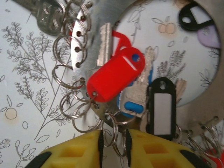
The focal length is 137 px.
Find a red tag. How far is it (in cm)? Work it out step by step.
Position in the image: (115, 75)
Edge pixels: (91, 97), (141, 52)
Span in pixels = √((141 − 91)² + (97 − 52)²) = 67 px
Physical span ≈ 4.9 cm
Distance = focal length × physical span / span in pixels = 137 × 4.9 / 67 = 10.0 cm
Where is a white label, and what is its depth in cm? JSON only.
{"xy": [160, 109], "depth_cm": 10.0}
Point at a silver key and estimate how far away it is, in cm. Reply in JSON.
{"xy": [45, 18], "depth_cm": 10.2}
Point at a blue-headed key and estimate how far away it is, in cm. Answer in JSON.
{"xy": [135, 103], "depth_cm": 10.0}
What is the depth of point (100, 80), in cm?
9.6
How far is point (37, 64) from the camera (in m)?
0.104
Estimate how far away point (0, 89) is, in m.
0.104
